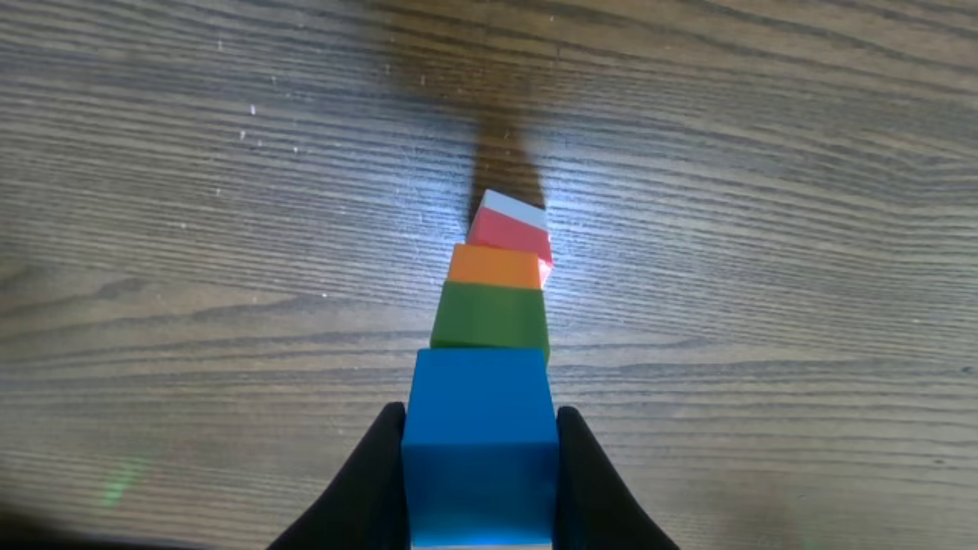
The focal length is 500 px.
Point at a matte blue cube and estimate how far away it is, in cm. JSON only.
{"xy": [480, 445], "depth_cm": 7.8}
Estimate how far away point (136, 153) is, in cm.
19.4
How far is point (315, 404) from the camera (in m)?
0.250
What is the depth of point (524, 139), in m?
0.188
